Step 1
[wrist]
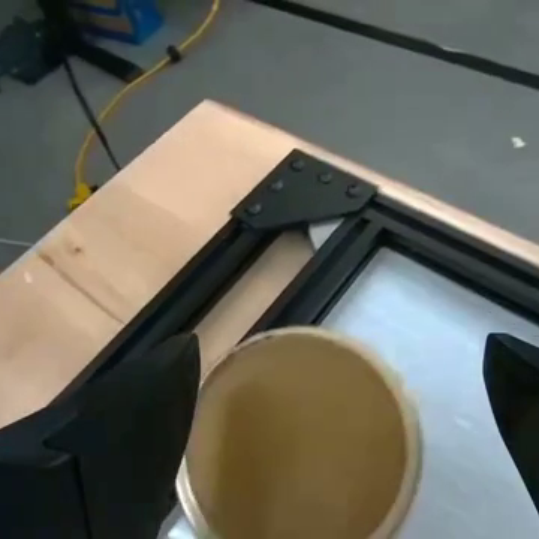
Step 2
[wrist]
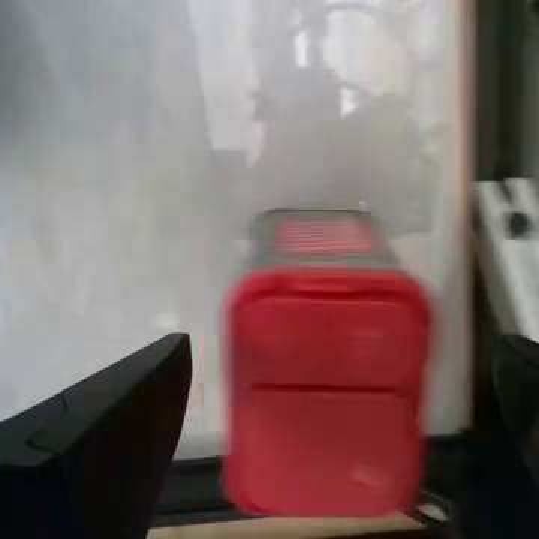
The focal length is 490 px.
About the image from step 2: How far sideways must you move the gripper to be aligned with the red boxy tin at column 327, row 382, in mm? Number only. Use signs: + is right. -4
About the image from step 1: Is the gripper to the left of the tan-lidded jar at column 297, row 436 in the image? nope
